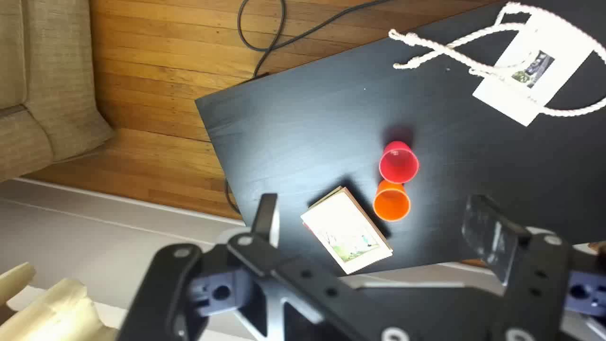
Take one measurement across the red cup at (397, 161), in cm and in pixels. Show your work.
True size ≈ 8.5 cm
Endpoints: (382, 155), (417, 170)
Apparent size = √((417 − 382)² + (170 − 155)²) = 38 px
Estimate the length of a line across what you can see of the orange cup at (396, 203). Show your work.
True size ≈ 8.5 cm
Endpoints: (375, 197), (410, 208)
Apparent size = √((410 − 375)² + (208 − 197)²) = 37 px
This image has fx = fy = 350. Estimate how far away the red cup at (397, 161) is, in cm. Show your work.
Distance = focal length × true size ÷ apparent size = 350 × 8.5 ÷ 38 = 78.3 cm
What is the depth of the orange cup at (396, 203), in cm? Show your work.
Distance = focal length × true size ÷ apparent size = 350 × 8.5 ÷ 37 = 80.4 cm
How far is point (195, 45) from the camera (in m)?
1.318
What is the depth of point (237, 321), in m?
1.012
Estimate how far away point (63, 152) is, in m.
1.196
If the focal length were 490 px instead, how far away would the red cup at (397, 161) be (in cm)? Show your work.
Distance = focal length × true size ÷ apparent size = 490 × 8.5 ÷ 38 = 109.6 cm
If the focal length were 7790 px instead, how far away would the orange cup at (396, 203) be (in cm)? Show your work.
Distance = focal length × true size ÷ apparent size = 7790 × 8.5 ÷ 37 = 1789.6 cm
